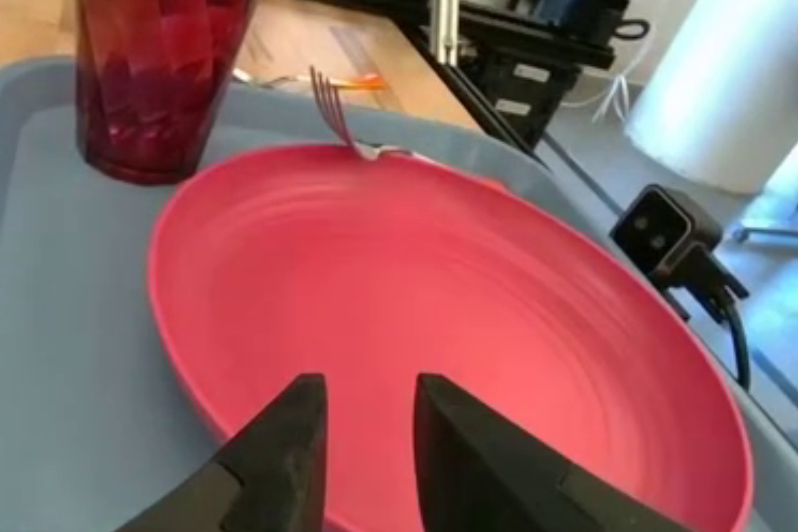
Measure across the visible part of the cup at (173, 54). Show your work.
True size ≈ 7.2 cm
Opposite edges: (77, 18), (228, 75)
Size in the image = √((228 - 77)² + (75 - 18)²) = 161 px
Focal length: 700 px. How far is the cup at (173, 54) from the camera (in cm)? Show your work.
Depth = focal length × true size / size in the image = 700 × 7.2 / 161 = 31.3 cm
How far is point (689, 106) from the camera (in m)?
3.164
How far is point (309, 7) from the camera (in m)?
0.721
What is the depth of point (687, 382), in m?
0.313
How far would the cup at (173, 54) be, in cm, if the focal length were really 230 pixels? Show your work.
Depth = focal length × true size / size in the image = 230 × 7.2 / 161 = 10.3 cm
